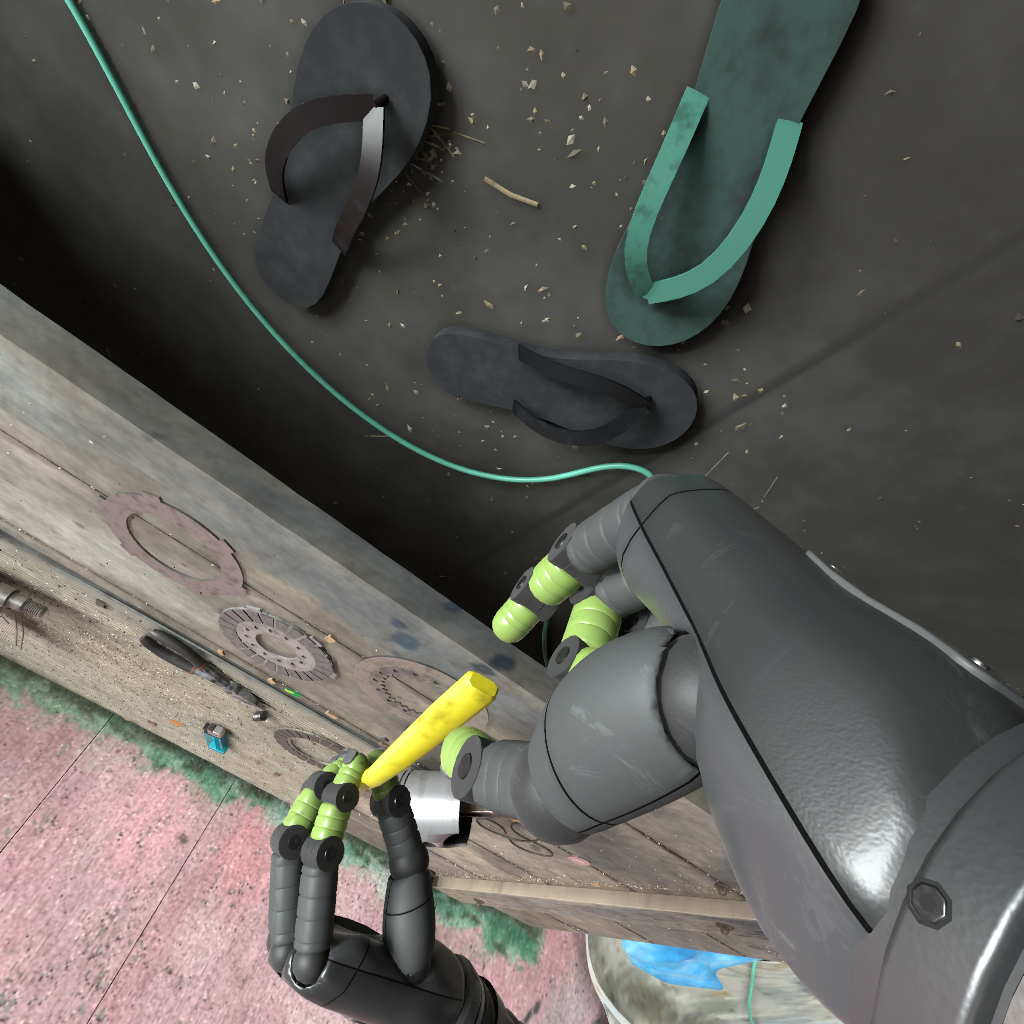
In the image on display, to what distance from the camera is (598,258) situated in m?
0.401

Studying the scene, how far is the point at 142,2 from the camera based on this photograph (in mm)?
369

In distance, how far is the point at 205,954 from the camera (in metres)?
0.724

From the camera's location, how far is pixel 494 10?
12.65 inches

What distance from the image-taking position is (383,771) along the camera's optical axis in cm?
27.9

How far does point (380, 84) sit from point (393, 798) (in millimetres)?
434

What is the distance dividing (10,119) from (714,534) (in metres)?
0.659

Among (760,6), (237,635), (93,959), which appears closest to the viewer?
(760,6)

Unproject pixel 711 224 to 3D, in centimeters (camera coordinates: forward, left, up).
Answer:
(35.4, -12.8, 18.5)

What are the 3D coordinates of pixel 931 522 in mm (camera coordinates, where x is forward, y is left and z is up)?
(476, -362, -9)

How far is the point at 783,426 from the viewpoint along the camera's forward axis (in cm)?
45.2

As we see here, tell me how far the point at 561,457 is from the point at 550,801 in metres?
0.445

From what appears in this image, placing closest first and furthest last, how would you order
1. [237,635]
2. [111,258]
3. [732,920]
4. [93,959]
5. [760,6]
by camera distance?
[760,6] → [237,635] → [111,258] → [732,920] → [93,959]

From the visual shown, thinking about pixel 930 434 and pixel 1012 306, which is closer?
pixel 1012 306

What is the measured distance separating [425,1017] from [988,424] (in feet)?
1.725

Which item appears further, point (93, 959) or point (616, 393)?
point (93, 959)

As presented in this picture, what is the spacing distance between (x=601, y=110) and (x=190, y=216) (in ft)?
1.149

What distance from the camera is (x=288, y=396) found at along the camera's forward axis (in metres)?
0.586

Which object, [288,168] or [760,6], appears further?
[288,168]

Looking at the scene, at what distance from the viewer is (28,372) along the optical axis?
0.288 metres

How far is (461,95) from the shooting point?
35.5cm

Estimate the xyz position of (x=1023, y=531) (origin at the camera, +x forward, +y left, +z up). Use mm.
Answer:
(457, -425, -16)

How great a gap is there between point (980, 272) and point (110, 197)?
66.7 cm
